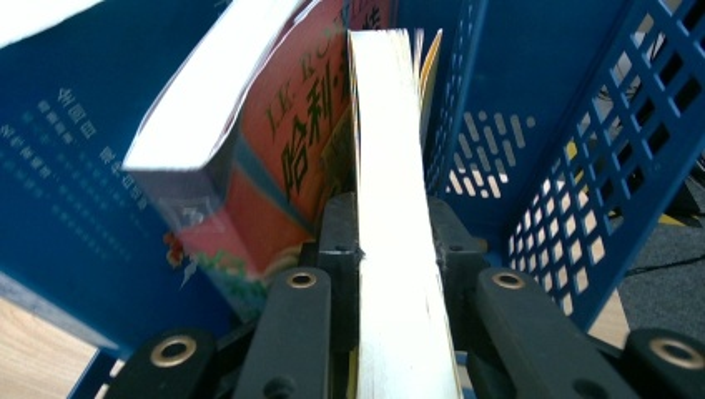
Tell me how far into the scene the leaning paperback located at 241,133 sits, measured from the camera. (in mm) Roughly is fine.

77 millimeters

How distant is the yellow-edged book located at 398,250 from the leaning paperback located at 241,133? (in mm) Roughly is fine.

41 millimeters

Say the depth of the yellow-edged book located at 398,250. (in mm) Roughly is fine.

77 millimeters

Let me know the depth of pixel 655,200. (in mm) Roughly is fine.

139 millimeters

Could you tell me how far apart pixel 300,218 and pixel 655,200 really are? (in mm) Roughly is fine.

137 millimeters

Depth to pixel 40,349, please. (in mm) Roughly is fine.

283 millimeters

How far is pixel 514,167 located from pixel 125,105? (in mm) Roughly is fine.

253 millimeters

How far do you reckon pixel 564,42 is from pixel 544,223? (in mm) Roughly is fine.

113 millimeters

